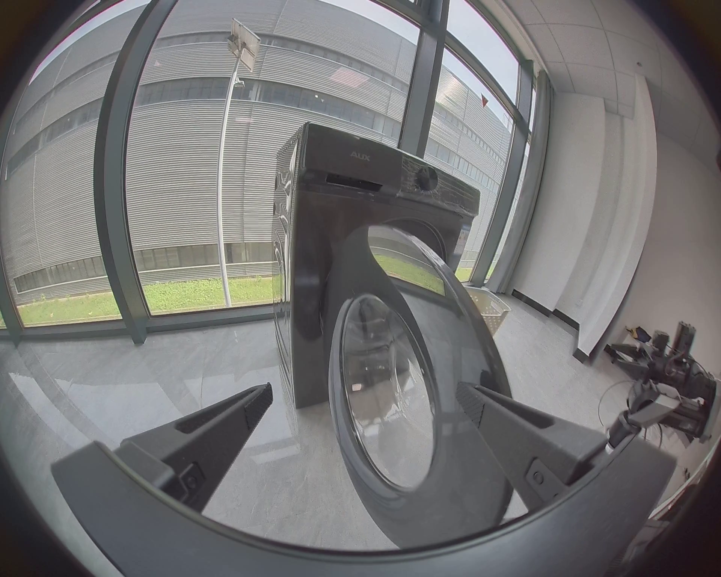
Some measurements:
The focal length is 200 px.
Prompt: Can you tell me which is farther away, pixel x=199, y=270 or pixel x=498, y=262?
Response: pixel x=498, y=262

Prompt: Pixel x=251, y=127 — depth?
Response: around 0.62 m

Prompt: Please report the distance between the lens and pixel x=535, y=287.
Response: around 1.84 m

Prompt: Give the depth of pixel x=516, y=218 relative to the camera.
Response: around 1.75 m

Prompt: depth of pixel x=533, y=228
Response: around 1.77 m

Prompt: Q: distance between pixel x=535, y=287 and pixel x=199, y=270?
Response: around 3.08 m

